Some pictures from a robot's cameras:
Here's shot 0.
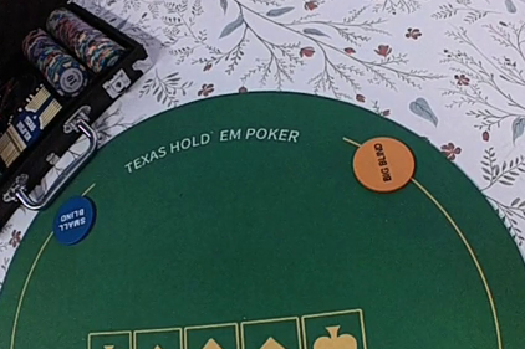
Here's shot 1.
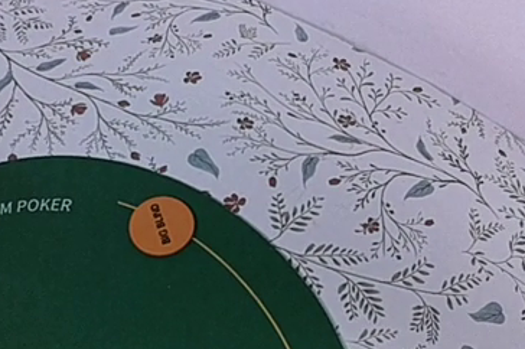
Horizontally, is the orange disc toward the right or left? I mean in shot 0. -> right
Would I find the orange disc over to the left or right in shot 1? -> left
